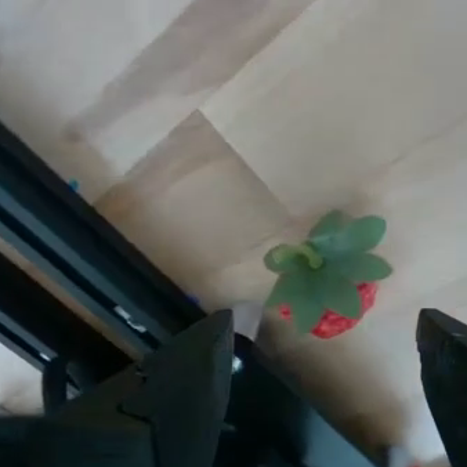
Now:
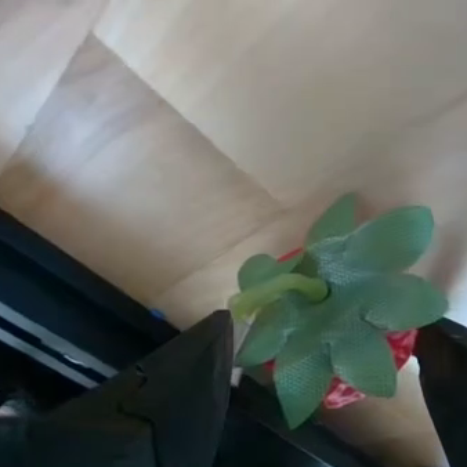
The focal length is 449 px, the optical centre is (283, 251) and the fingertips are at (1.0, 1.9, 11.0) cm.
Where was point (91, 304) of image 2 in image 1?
[147, 287]
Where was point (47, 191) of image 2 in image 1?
[137, 202]
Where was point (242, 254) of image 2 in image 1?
[260, 252]
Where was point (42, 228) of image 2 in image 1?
[123, 228]
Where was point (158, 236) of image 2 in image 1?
[204, 239]
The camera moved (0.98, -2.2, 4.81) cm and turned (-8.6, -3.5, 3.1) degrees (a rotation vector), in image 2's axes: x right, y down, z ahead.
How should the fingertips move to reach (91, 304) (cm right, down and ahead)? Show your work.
Match in image 1: (147, 287)
Lens distortion: small
Without the rotation = (147, 287) rotated by (8.6, 3.5, -3.1) degrees = (177, 226)
Shift in x = 177 - 91 = 86 px
Pixels from centre = 177 - 283 = -106 px
Depth = (focal length · move right - pixels from centre · move ahead) / shift = (449 · 0.98 - (-106) · 4.81) / 86 = (440.02 - (-509.86)) / 86 = 949.88 / 86 = 11.0 cm
Right of the camera = (x - centre x) · depth / focal length = (91 - 283) · 11.0 / 449 = -4.7 cm
Down from the camera = (y - centre y) · depth / focal length = (304 - 251) · 11.0 / 449 = 1.3 cm
Offset = (right, down, depth) - fingertips = (-4.7, 1.3, 11.0) - (1.0, 1.9, 11.0) = (-5.7, -0.6, 0.0) cm
Is that point where the fingertips would close? no
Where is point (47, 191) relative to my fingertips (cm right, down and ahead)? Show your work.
Match in image 1: (137, 202)
Lens distortion: small
Without the rotation = (137, 202) rotated by (8.6, 3.5, -3.1) degrees = (159, 141)
Shift in x = 159 - 47 = 112 px
Pixels from centre = 159 - 283 = -124 px
Depth = (focal length · move right - pixels from centre · move ahead) / shift = (449 · 0.98 - (-124) · 4.81) / 112 = (440.02 - (-596.44)) / 112 = 1036.46 / 112 = 9.3 cm
Right of the camera = (x - centre x) · depth / focal length = (47 - 283) · 9.3 / 449 = -4.9 cm
Down from the camera = (y - centre y) · depth / focal length = (191 - 251) · 9.3 / 449 = -1.2 cm
Offset = (right, down, depth) - fingertips = (-4.9, -1.2, 9.3) - (1.0, 1.9, 11.0) = (-5.9, -3.1, -1.7) cm
Is that point where the fingertips would close? no
